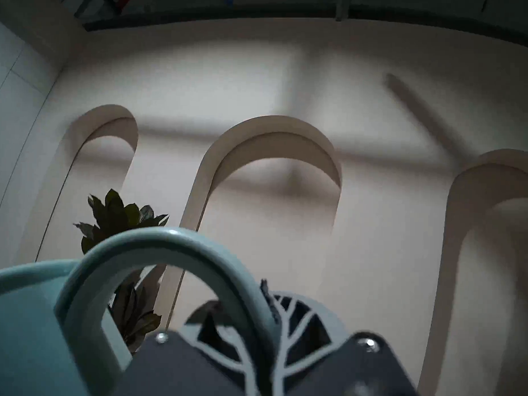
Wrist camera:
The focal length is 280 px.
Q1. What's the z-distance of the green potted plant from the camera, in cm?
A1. Close to 137.6 centimeters.

